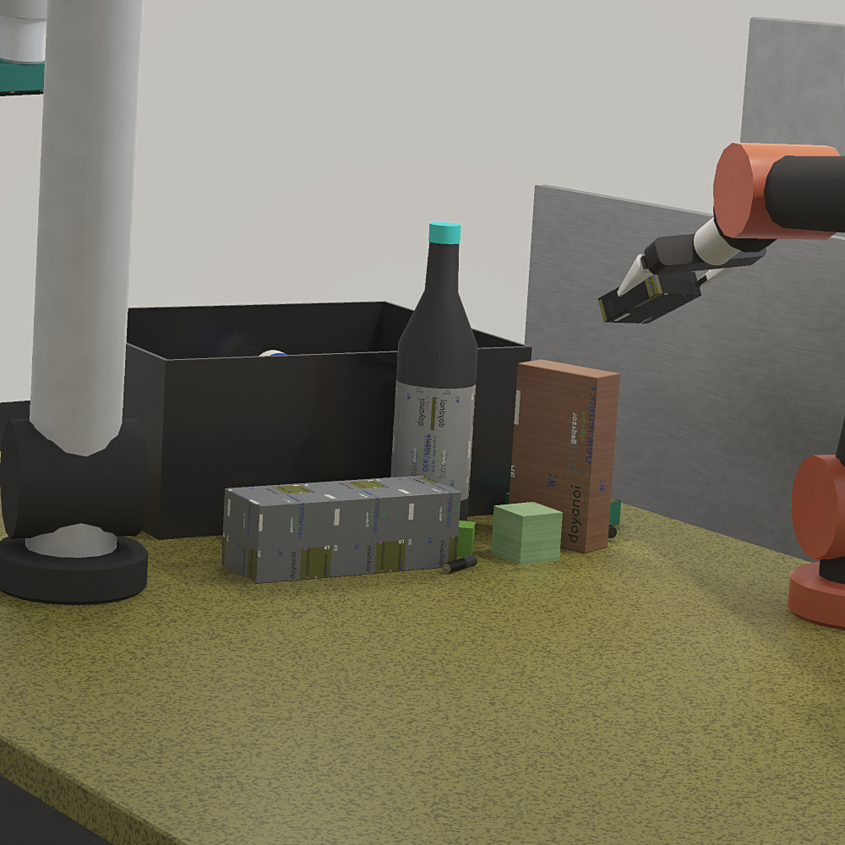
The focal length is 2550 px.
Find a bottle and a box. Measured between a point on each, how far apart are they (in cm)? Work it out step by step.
Bottle: pixel (437, 376), depth ≈ 239.9 cm
Box: pixel (566, 447), depth ≈ 242.3 cm
Difference in the image plane ≈ 14.0 cm
Depth difference = 242.3 - 239.9 = 2.4 cm
Straight-line distance = sqrt(difference in the image plane^2 + depth difference^2) = sqrt(14.0^2 + 2.4^2) = 14.2 cm
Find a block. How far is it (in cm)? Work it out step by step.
Location: (526, 532)
Edge pixels: (493, 531), (560, 535)
Span in pixels = sqrt((560 - 493)^2 + (535 - 531)^2) = 67 px
True span ≈ 6.3 cm
Distance = focal length * true span / span in pixels = 2550 * 6.3 / 67 = 239.8 cm
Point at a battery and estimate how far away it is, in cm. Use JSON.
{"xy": [459, 564], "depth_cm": 232.5}
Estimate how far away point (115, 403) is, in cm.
215.0
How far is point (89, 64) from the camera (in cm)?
205.5
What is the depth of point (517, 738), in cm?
185.6
